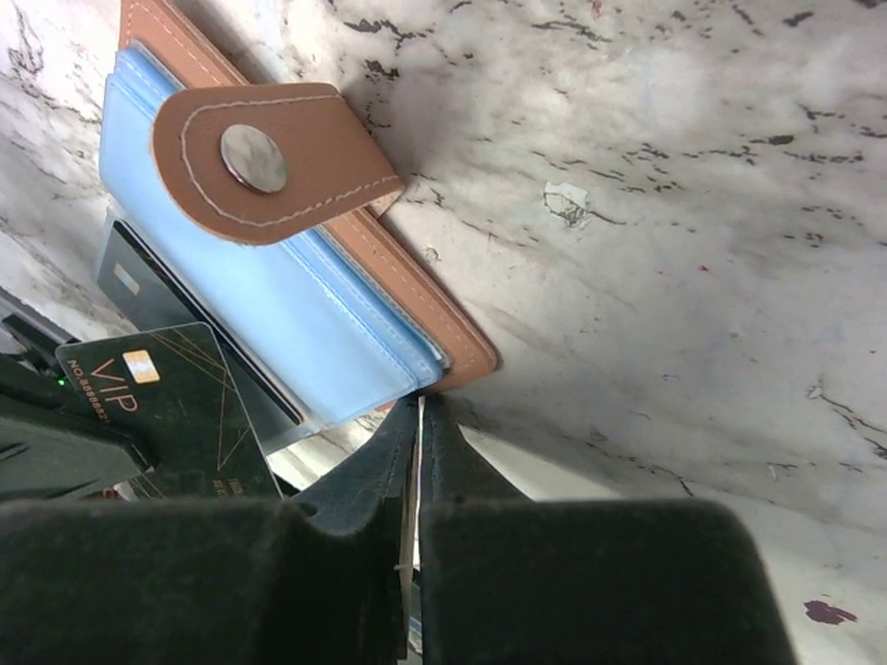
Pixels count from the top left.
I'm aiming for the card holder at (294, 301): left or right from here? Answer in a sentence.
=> Horizontally, the card holder at (294, 301) is offset from the gripper to the left.
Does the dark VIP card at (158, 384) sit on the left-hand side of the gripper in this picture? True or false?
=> True.
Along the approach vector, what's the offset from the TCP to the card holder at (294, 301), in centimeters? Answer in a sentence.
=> The along-axis distance from the fingertips to the card holder at (294, 301) works out to 1.3 cm.
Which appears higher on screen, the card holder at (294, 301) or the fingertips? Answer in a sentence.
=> The card holder at (294, 301) is higher in the camera image.
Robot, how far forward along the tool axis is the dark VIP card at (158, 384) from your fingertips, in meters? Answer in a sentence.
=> In the pointing direction, the distance still to close between the jaws and the dark VIP card at (158, 384) is 0.020 m.
